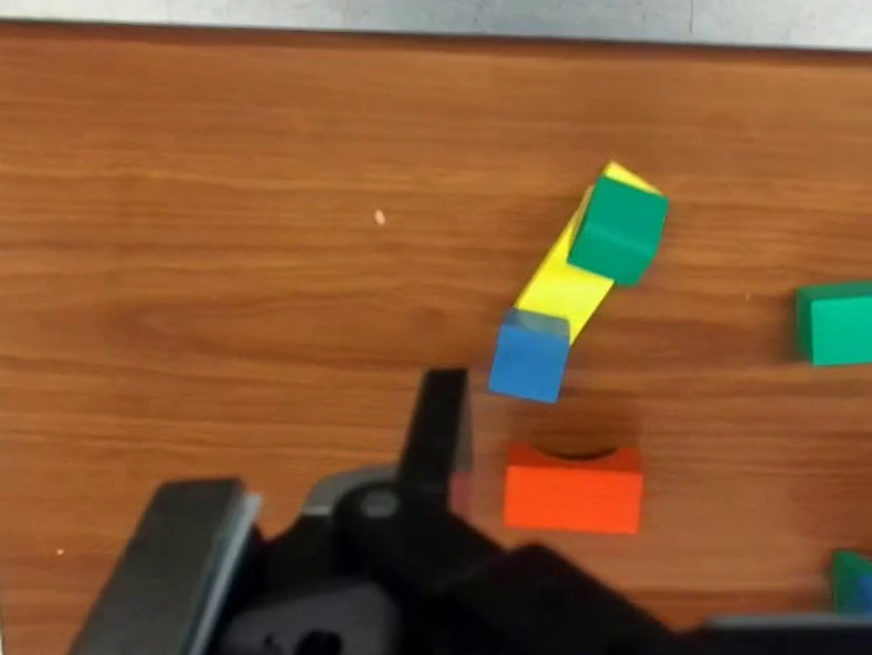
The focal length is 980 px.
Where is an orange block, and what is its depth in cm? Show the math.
Pixel: (565, 495)
Edges: (505, 484), (643, 492)
Span in the image = √((643 - 505)² + (492 - 484)²) = 138 px
True span ≈ 6.0 cm
Depth = focal length × true span / span in the image = 980 × 6.0 / 138 = 42.6 cm
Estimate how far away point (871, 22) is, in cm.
122.1
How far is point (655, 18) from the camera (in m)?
1.253
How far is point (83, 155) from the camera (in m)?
0.429
